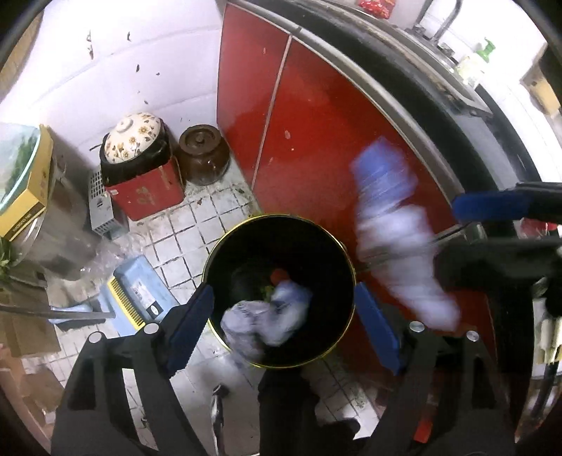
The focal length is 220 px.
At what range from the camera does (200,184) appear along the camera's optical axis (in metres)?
0.845

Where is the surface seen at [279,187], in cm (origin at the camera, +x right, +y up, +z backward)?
(-0.7, 10.5, -56.0)

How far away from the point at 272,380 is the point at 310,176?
22.51 inches

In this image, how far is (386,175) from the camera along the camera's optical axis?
24.8cm

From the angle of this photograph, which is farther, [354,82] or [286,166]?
[286,166]

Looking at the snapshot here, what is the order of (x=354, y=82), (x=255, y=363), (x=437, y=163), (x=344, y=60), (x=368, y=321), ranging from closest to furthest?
(x=368, y=321)
(x=437, y=163)
(x=344, y=60)
(x=354, y=82)
(x=255, y=363)

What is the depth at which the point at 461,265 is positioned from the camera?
7.29 inches

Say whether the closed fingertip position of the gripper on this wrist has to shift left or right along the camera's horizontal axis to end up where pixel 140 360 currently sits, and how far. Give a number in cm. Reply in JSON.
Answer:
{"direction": "left", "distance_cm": 4.9}

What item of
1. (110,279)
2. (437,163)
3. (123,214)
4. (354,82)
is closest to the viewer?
(437,163)

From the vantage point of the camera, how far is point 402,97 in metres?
0.152

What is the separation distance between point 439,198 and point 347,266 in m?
0.193

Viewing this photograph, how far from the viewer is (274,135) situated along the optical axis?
46.8 cm

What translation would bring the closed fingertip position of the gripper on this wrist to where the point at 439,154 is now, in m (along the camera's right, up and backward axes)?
(0.144, 0.101, -0.018)

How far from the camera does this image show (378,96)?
0.626 ft

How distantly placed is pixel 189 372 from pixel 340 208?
75.1 centimetres

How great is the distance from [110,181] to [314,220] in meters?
0.642

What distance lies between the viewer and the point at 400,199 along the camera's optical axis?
24.4 centimetres

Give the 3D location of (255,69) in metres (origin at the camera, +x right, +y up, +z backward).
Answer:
(-0.061, 0.374, -0.409)

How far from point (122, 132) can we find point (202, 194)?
438 mm

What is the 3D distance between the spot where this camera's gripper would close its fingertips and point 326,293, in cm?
32.3

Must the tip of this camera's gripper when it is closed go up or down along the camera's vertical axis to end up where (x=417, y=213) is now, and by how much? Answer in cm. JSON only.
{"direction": "up", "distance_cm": 5.2}

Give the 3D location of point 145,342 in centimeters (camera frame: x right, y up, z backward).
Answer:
(-5.1, -4.4, -6.1)

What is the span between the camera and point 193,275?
2.455 feet

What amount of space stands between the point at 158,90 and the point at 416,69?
778 mm

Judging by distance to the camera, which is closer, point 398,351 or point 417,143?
point 398,351

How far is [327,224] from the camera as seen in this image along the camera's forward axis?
430 mm

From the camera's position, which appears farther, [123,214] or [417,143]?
[123,214]
